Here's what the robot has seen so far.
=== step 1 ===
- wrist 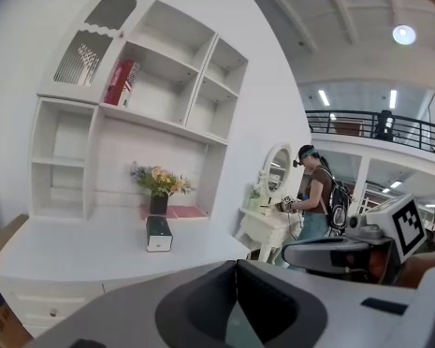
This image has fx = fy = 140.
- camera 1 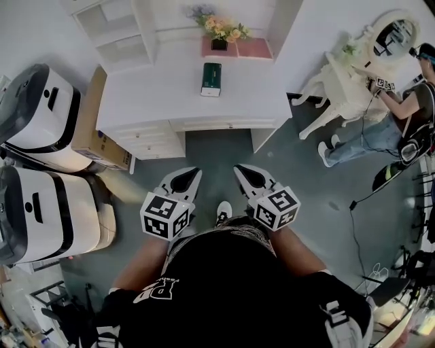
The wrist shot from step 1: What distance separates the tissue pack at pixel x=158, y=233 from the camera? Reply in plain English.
Approximately 48 cm.

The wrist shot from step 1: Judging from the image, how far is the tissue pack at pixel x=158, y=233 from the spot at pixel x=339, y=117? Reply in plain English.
Roughly 544 cm.

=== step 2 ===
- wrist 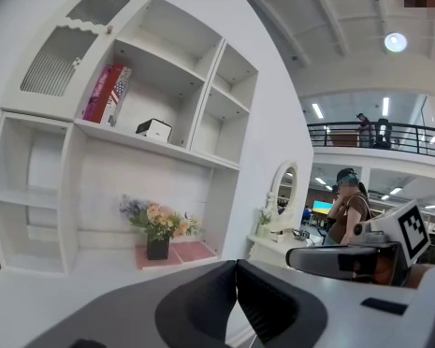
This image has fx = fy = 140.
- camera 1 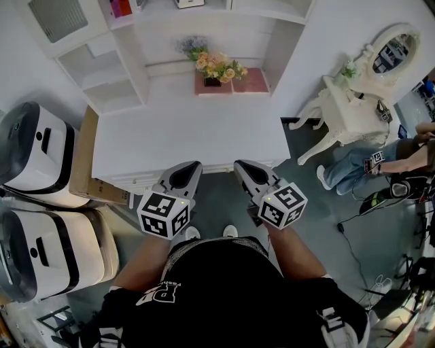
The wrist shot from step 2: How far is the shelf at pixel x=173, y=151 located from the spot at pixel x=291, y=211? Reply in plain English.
It's about 161 cm.

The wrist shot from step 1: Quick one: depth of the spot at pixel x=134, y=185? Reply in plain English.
Approximately 85 cm.

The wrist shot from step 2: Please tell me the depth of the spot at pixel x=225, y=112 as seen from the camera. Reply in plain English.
82 cm or so.

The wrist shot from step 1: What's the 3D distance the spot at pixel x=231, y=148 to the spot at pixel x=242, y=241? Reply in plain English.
Just about 100 cm.

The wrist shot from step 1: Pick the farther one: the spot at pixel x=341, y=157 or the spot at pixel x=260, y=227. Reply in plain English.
Looks like the spot at pixel x=341, y=157.

